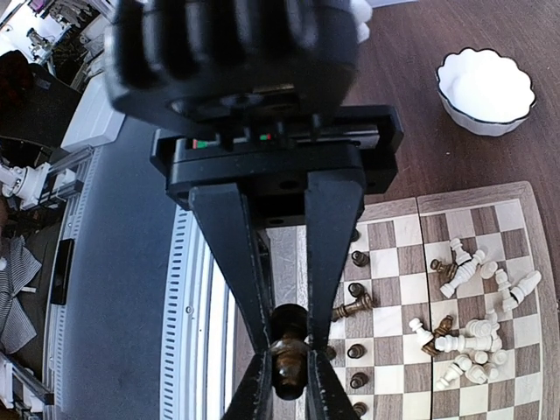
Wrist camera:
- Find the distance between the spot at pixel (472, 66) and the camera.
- 0.339m.
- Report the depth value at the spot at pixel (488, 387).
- 0.205m.
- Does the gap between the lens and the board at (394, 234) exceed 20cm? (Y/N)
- Y.
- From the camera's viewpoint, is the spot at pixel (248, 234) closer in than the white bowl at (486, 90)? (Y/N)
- Y.
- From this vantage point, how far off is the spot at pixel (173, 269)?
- 0.430m.
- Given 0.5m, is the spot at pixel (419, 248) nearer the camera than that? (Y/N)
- Y.
